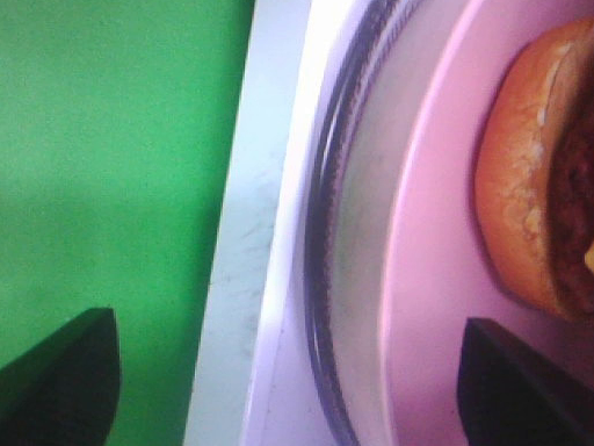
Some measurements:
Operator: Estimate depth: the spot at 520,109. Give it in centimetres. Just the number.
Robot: 17.6
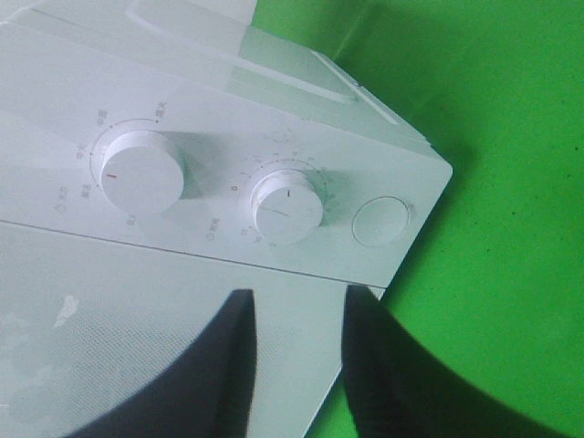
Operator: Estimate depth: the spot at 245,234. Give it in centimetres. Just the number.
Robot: 25.3
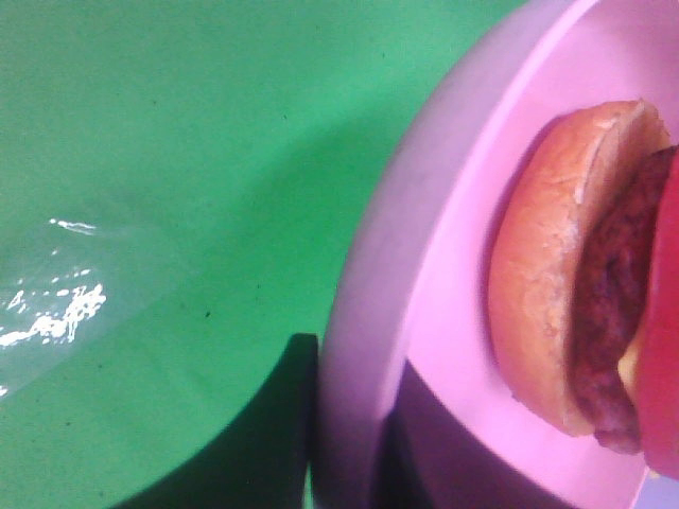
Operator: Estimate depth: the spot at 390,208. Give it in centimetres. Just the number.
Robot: 9.3
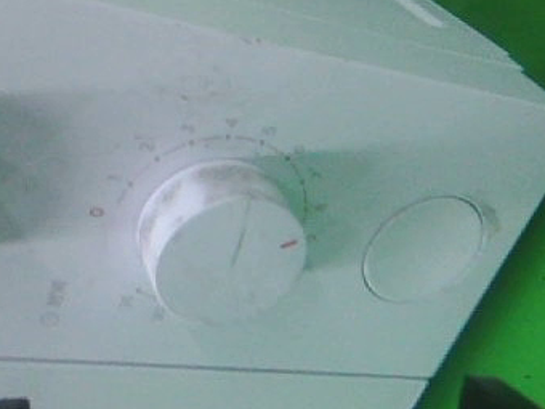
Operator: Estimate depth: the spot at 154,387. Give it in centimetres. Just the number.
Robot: 21.3
